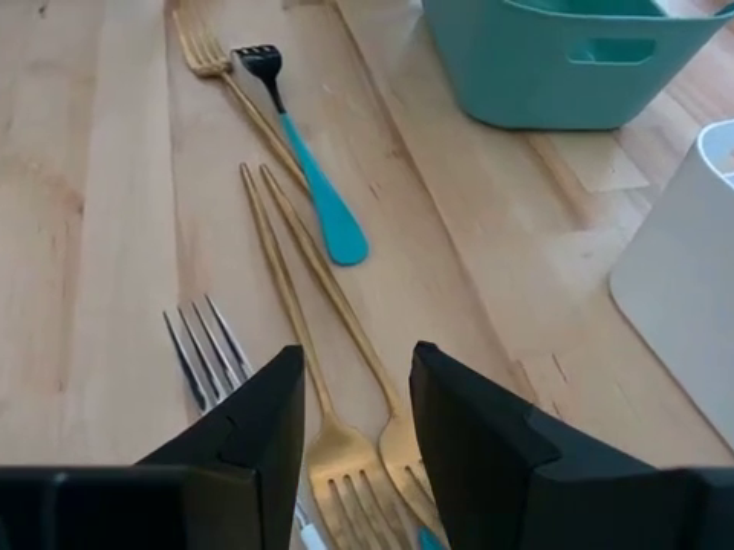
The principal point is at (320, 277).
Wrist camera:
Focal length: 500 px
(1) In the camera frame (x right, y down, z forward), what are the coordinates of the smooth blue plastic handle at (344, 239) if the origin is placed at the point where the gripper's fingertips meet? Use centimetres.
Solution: [0.3, -3.8, 14.1]
